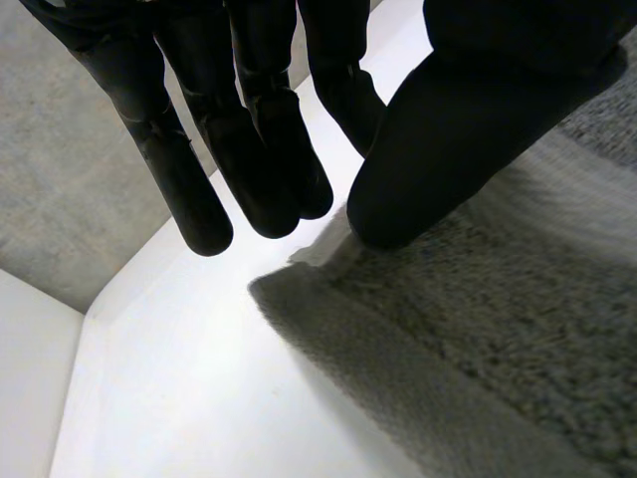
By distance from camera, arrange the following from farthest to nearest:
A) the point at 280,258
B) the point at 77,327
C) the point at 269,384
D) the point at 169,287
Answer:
1. the point at 77,327
2. the point at 169,287
3. the point at 280,258
4. the point at 269,384

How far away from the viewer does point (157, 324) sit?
0.375m

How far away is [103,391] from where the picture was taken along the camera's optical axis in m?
0.360

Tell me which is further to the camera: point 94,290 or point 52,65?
point 94,290

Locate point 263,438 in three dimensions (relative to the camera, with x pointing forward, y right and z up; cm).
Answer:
(20.0, -2.9, -10.1)

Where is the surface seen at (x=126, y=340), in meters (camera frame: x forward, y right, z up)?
(0.401, -0.199, -0.101)

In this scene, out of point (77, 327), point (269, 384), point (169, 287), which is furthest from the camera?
point (77, 327)

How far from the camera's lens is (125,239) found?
57.7cm

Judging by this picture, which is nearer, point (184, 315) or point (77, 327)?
point (184, 315)

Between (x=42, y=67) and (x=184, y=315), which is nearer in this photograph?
(x=184, y=315)

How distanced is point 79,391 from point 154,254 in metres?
0.187

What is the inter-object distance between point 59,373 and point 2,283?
0.157 m

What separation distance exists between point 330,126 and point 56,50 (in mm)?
355

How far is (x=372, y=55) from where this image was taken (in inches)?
18.97

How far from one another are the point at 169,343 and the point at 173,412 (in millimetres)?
80

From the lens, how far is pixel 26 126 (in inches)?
19.16

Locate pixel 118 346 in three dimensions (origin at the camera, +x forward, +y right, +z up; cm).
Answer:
(40.5, -20.9, -10.8)

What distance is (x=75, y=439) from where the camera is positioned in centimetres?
33.8

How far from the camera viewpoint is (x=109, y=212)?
55.6 centimetres

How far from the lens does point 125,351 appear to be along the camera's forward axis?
0.384m

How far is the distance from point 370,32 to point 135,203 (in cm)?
41.6

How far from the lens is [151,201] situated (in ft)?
1.884

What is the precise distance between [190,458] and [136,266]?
377 mm
